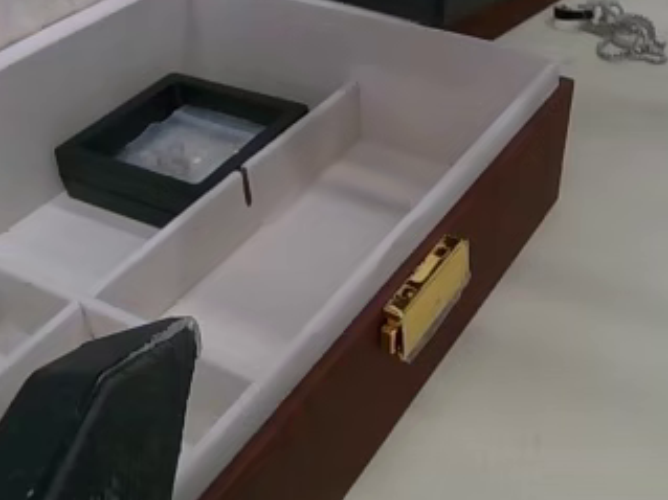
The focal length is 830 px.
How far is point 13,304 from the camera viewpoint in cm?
25.4

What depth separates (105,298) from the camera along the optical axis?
0.241m

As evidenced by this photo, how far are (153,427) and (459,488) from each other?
143 mm

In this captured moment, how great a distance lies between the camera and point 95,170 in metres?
0.305

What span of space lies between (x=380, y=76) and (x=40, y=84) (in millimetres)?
121

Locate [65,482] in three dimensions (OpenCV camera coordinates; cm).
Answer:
(-2.1, 1.8, 6.6)

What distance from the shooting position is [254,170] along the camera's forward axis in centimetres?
28.3

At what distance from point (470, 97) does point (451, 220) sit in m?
0.089

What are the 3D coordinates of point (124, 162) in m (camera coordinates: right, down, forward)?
(-0.078, -0.033, 0.320)

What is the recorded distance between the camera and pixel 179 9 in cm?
34.4

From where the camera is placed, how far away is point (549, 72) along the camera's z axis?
261 millimetres

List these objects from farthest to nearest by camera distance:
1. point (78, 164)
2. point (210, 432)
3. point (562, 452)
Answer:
point (78, 164) → point (562, 452) → point (210, 432)

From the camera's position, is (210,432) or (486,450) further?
(486,450)

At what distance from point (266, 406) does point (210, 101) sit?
19.8 centimetres

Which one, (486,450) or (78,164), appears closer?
(486,450)

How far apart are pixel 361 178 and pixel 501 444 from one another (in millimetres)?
129

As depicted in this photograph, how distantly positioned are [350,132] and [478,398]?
0.427 ft

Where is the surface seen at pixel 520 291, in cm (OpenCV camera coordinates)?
(6.2, 1.4, 26.9)

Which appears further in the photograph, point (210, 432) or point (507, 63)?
point (507, 63)

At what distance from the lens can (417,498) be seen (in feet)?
0.697

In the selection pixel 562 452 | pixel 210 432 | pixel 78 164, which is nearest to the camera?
pixel 210 432

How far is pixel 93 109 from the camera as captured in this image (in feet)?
1.056

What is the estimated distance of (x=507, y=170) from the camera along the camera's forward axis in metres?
0.244
